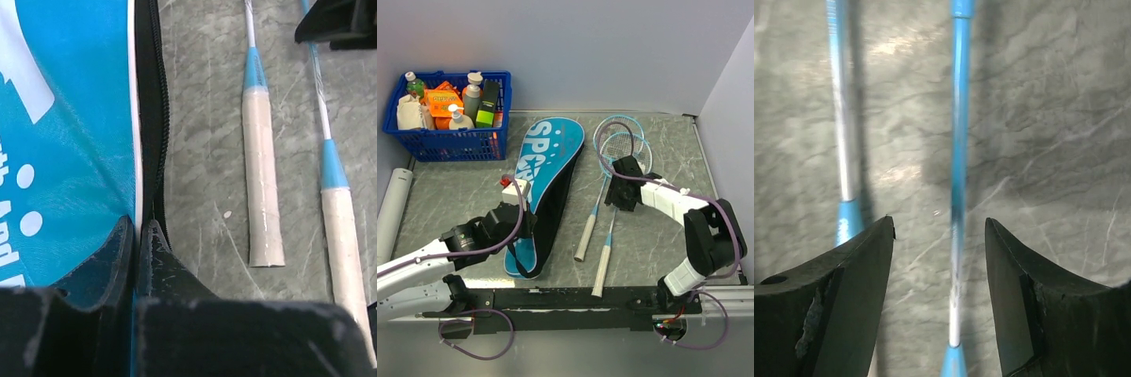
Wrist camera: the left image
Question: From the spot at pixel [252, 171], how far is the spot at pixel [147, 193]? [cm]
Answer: 21.0 cm.

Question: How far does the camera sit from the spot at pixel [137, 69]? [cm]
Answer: 14.1 cm.

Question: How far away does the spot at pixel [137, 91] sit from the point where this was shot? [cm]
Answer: 14.0 cm.

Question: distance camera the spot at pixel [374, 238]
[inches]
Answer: 15.3 in.

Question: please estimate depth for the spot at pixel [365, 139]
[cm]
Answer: 40.3 cm.

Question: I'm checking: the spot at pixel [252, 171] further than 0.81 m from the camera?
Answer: Nope.

